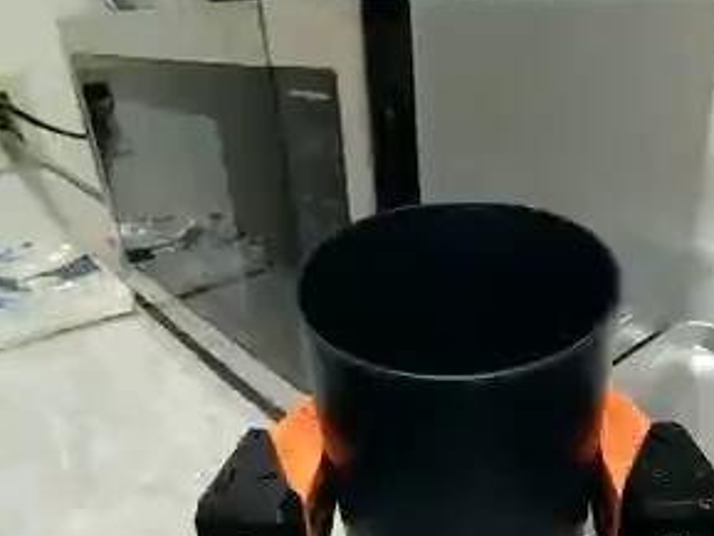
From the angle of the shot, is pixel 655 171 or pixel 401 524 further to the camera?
pixel 655 171

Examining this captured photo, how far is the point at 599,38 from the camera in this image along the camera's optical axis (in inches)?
14.15

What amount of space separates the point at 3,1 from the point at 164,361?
0.45 meters

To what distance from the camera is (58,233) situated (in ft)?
2.71

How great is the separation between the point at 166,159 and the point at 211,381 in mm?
207

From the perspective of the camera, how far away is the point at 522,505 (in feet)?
0.38

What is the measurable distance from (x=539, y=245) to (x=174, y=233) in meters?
0.45

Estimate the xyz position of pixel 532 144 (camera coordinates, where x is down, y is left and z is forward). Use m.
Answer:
(-0.074, -0.106, 0.346)

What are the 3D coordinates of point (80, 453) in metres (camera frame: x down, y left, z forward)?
(0.150, 0.217, 0.507)

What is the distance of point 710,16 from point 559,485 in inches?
18.23

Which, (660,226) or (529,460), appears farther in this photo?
(660,226)

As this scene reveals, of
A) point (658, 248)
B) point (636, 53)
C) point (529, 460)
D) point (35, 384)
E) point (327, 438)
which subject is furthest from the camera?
point (35, 384)

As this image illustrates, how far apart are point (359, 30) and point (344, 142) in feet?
0.17

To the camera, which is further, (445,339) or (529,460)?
(445,339)

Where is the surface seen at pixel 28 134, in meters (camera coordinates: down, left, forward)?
(-0.151, 0.372, 0.760)

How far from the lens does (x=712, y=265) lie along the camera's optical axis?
543 millimetres

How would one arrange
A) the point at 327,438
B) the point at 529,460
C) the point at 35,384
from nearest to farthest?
the point at 529,460 → the point at 327,438 → the point at 35,384

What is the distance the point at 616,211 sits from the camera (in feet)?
1.38

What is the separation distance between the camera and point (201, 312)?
0.56m

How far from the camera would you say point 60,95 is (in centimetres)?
78.5

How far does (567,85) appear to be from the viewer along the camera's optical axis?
0.35 m

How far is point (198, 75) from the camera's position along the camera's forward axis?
0.41 meters

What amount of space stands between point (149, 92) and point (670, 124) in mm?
409
